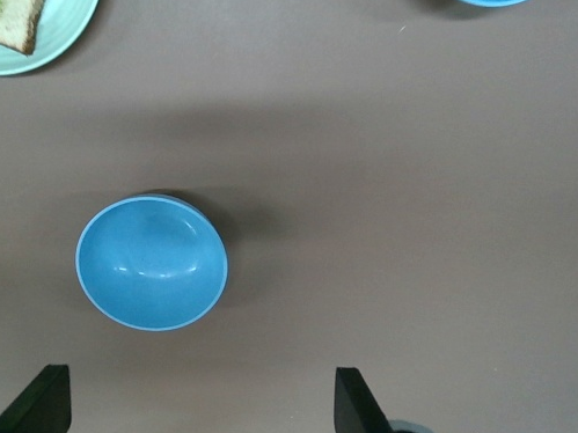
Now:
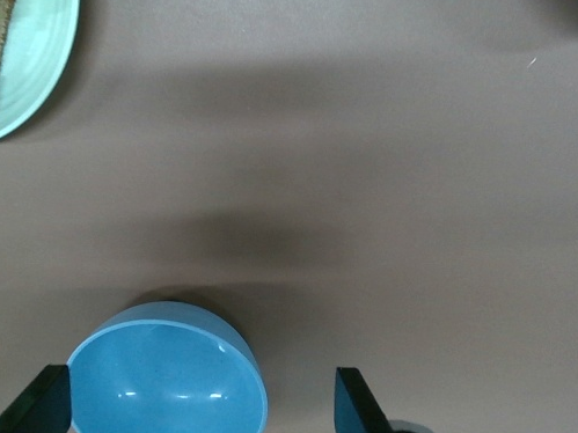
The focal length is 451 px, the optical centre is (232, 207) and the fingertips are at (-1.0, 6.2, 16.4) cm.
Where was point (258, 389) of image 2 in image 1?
[222, 262]
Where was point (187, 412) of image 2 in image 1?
[166, 284]
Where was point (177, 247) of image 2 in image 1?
[164, 158]
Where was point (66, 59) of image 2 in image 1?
[92, 11]
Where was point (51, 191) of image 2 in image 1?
[70, 113]
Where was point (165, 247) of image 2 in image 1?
[155, 157]
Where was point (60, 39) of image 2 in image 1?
out of view
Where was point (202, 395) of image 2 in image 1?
[177, 271]
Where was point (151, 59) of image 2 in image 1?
[148, 17]
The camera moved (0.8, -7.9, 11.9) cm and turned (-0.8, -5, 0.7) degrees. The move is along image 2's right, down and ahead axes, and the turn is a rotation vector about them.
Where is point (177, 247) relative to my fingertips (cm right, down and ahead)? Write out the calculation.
Match in image 1: (164, 158)
Lens distortion: small
Without the rotation = (164, 158) rotated by (0.8, 5, -0.7) degrees = (203, 153)
Parallax in y = 153 - 247 = -94 px
Pixels from centre = 153 - 207 = -54 px
Depth = (focal length × move down - pixels from centre × move ahead) / parallax = (451 × (-7.9) - (-54) × 11.9) / (-94) = (-3562.9 - (-642.6)) / (-94) = -2920.3 / (-94) = 31.1 cm
Right of the camera = (x - centre x) × depth / focal length = (177 - 232) × 31.1 / 451 = -3.8 cm
Down from the camera = (y - centre y) × depth / focal length = (247 - 207) × 31.1 / 451 = 2.8 cm
From the fingertips = (right, down, depth) - fingertips = (-3.8, 2.8, 31.1) - (-1.0, 6.2, 16.4) = (-2.8, -3.4, 14.7) cm
Is that point where the fingertips would close? no
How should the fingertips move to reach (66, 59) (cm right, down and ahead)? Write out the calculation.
Match in image 1: (92, 11)
Lens distortion: small
Without the rotation = (92, 11) rotated by (0.8, 5, -0.7) degrees = (131, 10)
Parallax in x = 131 - 66 = 65 px
Pixels from centre = 131 - 232 = -101 px
Depth = (focal length × move right - pixels from centre × move ahead) / parallax = (451 × 0.8 - (-101) × 11.9) / 65 = (360.8 - (-1201.9)) / 65 = 1562.7 / 65 = 24.0 cm
Right of the camera = (x - centre x) × depth / focal length = (66 - 232) × 24.0 / 451 = -8.8 cm
Down from the camera = (y - centre y) × depth / focal length = (59 - 207) × 24.0 / 451 = -7.9 cm
From the fingertips = (right, down, depth) - fingertips = (-8.8, -7.9, 24.0) - (-1.0, 6.2, 16.4) = (-7.8, -14.1, 7.6) cm
Is that point where the fingertips would close? no
